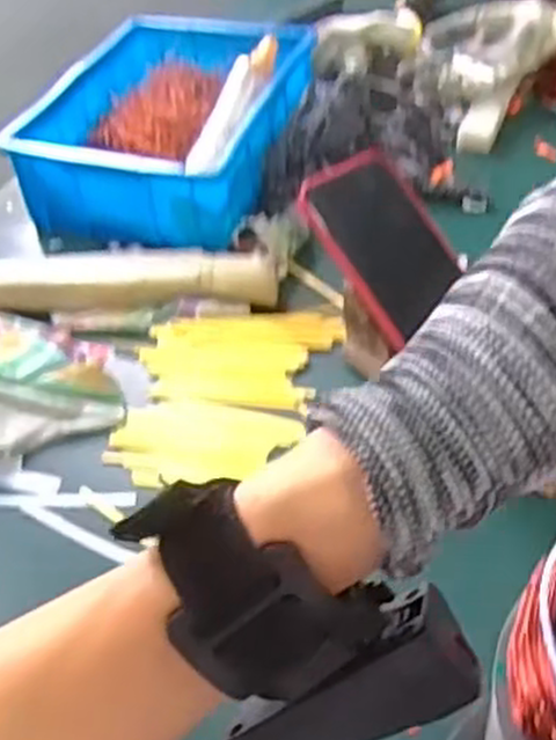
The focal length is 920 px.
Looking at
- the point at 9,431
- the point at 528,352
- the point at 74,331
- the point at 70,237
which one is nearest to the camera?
the point at 528,352

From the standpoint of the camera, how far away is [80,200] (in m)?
0.814

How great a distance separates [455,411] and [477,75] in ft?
2.664

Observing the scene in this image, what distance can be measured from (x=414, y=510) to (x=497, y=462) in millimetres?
22

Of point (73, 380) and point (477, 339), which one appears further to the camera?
point (73, 380)

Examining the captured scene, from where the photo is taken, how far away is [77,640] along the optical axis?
21.2 cm

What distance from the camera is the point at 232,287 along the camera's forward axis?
2.411 ft

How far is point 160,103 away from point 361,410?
72.7cm

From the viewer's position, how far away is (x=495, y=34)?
0.963 m

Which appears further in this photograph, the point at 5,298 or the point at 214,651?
the point at 5,298

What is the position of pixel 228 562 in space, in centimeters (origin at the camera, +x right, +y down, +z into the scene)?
(-1.1, 4.4, 20.7)

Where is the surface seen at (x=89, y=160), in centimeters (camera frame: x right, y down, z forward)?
(-15.1, -16.8, 79.5)

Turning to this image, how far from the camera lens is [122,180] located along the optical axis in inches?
30.93

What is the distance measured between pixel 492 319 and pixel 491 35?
83.9 cm

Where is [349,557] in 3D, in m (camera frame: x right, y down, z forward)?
(0.017, 0.043, 0.208)

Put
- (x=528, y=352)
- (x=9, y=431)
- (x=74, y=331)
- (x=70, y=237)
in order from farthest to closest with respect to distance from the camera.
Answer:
(x=70, y=237), (x=74, y=331), (x=9, y=431), (x=528, y=352)

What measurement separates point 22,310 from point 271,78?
0.309m

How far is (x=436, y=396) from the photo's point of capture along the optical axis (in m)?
0.206

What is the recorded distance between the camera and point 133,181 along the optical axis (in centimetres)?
78.5

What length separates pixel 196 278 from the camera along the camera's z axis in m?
0.725

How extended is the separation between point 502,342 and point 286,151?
2.186 feet

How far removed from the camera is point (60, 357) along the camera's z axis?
0.674 metres

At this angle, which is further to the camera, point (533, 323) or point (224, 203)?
point (224, 203)
